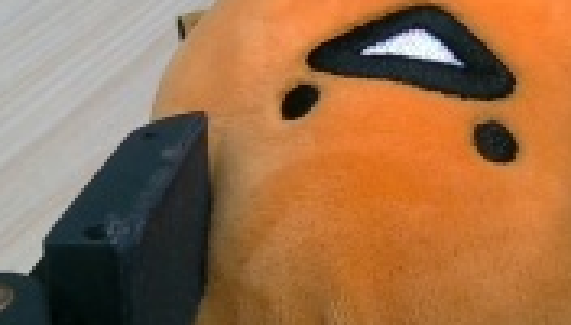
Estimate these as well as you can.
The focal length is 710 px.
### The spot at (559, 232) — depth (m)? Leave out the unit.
0.080

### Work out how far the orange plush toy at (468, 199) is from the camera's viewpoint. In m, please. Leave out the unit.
0.079

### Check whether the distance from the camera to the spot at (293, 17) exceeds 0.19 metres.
no

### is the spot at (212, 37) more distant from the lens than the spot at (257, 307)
yes

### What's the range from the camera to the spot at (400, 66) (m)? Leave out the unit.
0.087

